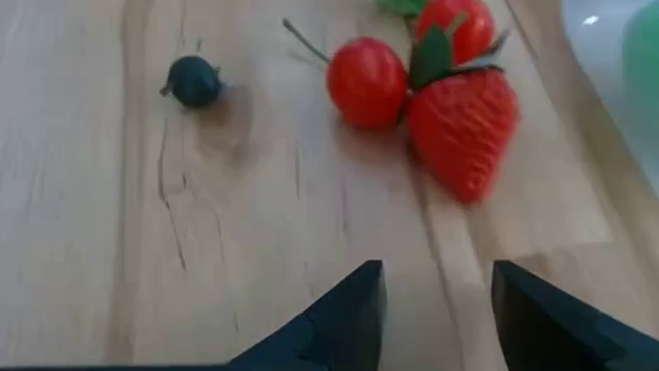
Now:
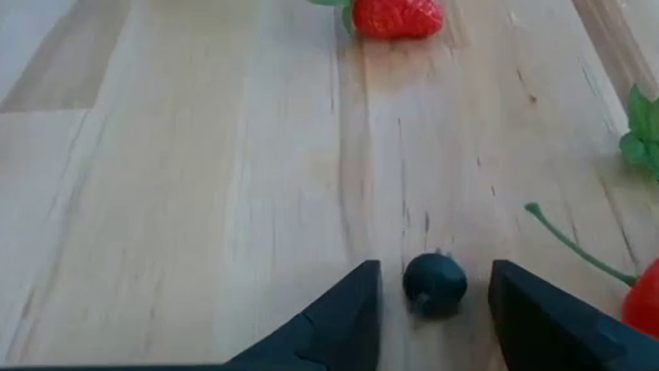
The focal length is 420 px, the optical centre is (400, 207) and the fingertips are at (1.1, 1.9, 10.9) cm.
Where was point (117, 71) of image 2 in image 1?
out of view
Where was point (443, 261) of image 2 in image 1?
[203, 64]
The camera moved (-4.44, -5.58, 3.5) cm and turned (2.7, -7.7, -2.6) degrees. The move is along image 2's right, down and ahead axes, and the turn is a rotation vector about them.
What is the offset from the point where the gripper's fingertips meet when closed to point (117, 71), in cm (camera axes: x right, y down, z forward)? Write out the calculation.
Match in image 1: out of view, so can't triangulate
Estimated depth ≈ 14.8 cm
Right of the camera ≈ -10.1 cm
Down from the camera ≈ -4.9 cm
Offset = (right, down, depth) − fingertips = (-10.1, -4.9, 14.8) − (1.1, 1.9, 10.9) = (-11.2, -6.8, 3.9) cm
Would closing now pinch that exact spot? no
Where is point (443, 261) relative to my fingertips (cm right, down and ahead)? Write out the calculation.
Match in image 1: (203, 64)
Lens distortion: small
Corrected for the turn = (203, 64) rotated by (-2.7, 7.7, 2.6) degrees = (276, 85)
Parallax in y = 85 − 261 = -176 px
Pixels from centre = 85 − 207 = -122 px
Depth = (focal length × move down − pixels from centre × move ahead) ÷ parallax = (420 × (-5.58) − (-122) × 3.5) ÷ (-176) = (-2343.6 − (-427)) ÷ (-176) = -1916.6 ÷ (-176) = 10.9 cm
Right of the camera = (x − centre x) × depth ÷ focal length = (443 − 400) × 10.9 ÷ 420 = 1.1 cm
Down from the camera = (y − centre y) × depth ÷ focal length = (261 − 207) × 10.9 ÷ 420 = 1.4 cm
Offset = (right, down, depth) − fingertips = (1.1, 1.4, 10.9) − (1.1, 1.9, 10.9) = (0.0, -0.5, 0.0) cm
Would closing now pinch that exact spot? yes
